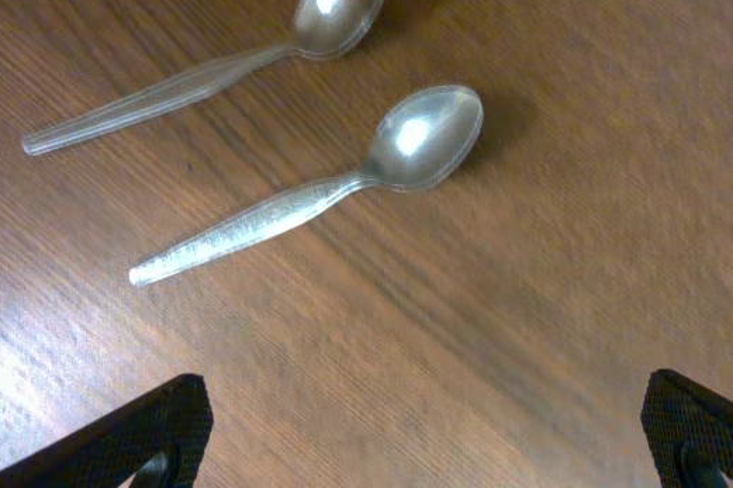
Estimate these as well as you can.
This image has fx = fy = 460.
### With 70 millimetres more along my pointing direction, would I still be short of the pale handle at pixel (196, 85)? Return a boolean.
true

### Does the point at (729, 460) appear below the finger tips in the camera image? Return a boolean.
true

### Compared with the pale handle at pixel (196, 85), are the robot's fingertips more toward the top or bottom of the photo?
bottom

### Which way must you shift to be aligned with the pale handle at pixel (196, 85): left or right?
left

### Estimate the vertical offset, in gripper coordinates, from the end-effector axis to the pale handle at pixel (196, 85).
49 millimetres up

